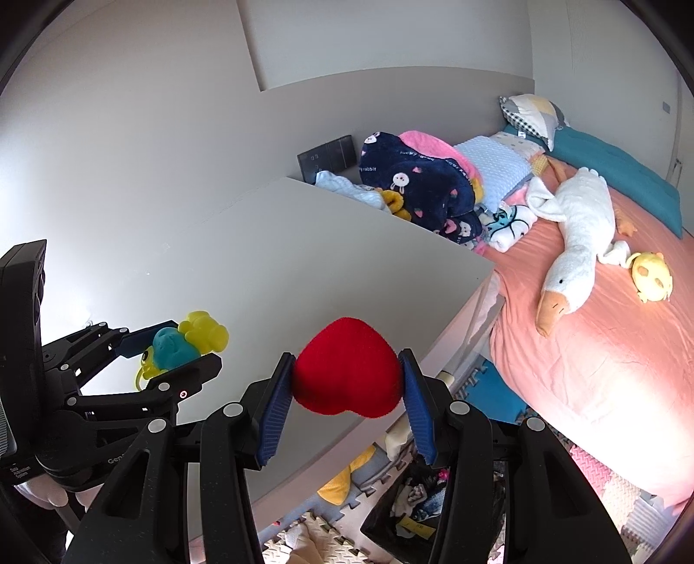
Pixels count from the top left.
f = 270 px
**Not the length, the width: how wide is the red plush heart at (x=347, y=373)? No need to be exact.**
45 mm.

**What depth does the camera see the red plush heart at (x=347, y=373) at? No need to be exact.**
104 mm.

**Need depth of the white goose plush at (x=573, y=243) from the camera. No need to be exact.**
551 mm.

